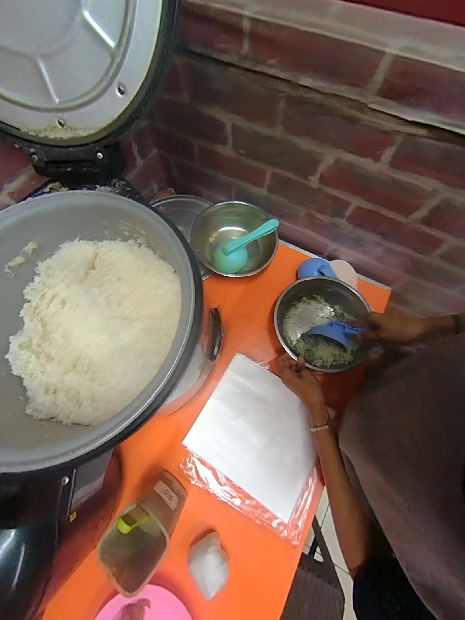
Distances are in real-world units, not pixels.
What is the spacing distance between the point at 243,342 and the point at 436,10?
2.025ft

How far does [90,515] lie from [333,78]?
826mm

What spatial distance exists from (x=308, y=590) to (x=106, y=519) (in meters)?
0.71

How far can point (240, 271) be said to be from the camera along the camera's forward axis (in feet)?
2.07

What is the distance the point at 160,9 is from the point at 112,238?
0.975ft

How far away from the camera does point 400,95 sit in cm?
30.4

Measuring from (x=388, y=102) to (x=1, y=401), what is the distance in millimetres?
718

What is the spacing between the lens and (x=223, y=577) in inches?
15.68

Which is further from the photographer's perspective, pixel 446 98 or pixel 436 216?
pixel 436 216

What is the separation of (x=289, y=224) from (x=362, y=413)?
1.697 ft

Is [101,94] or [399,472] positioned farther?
[101,94]

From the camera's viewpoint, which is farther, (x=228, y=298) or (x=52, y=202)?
(x=228, y=298)

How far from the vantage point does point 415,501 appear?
0.19 meters

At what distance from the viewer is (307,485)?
476mm

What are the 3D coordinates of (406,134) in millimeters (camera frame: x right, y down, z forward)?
(276, -278, 337)

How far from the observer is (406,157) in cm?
36.2

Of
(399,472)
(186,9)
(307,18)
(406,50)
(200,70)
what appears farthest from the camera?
(200,70)

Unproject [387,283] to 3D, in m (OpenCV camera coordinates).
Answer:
(0.452, -0.077, 0.621)

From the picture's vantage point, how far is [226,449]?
49.4 cm

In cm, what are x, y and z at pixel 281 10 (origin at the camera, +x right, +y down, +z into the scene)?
(7.4, -45.4, 32.2)

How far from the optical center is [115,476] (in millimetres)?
457

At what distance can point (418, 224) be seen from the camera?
1.458 ft

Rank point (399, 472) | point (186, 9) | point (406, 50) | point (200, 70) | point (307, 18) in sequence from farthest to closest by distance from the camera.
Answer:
point (200, 70) > point (186, 9) > point (307, 18) > point (406, 50) > point (399, 472)
